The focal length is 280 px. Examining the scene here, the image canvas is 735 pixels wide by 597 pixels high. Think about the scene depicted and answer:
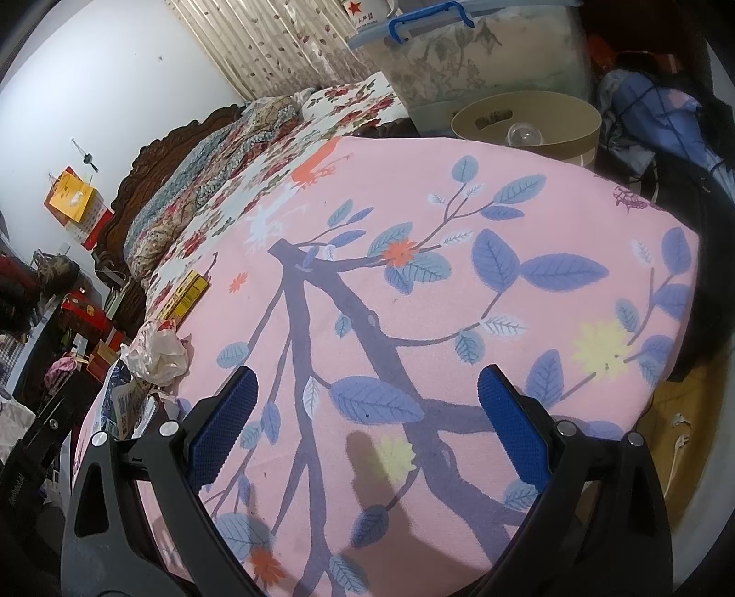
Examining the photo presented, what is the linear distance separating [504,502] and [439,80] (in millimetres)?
600

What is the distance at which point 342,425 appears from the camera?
14.6 cm

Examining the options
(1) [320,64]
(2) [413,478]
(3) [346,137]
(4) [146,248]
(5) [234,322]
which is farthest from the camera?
(1) [320,64]

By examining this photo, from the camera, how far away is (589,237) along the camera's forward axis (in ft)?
0.445

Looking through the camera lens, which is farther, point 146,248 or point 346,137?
point 146,248

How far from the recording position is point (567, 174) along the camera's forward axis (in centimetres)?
16.6

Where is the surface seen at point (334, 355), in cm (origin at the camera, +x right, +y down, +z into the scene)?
(-2.1, 3.8, 17.8)

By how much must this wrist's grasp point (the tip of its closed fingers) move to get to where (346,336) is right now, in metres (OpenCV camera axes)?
(-0.015, -0.009, 0.054)

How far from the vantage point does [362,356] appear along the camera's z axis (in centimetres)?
16.8

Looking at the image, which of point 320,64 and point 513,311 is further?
point 320,64

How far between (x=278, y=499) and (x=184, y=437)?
0.107 m

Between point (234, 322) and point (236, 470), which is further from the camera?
point (234, 322)

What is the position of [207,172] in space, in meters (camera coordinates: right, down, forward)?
(-0.998, -0.768, 1.445)

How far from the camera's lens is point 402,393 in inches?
5.61

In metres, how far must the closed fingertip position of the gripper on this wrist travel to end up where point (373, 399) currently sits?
0.027

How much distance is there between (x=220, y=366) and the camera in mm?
229

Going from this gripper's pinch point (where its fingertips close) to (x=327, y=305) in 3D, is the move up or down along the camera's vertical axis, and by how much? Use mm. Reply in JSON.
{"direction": "up", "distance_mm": 29}

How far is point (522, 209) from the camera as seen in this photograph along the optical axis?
6.89 inches

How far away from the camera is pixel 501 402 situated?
0.288ft

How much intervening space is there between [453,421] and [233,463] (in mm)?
153

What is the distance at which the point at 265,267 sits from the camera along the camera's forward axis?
0.298m

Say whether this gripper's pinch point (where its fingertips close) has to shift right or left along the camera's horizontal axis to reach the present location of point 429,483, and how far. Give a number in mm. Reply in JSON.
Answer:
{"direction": "right", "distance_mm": 27}

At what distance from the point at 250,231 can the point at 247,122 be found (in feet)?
4.942

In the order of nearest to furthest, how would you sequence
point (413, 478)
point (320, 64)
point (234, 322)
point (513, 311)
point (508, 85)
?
point (413, 478), point (513, 311), point (234, 322), point (508, 85), point (320, 64)

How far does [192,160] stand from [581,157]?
2.229 m

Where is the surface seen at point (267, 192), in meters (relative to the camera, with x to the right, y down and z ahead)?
(-0.292, -0.301, 0.752)

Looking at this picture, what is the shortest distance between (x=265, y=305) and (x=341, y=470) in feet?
0.549
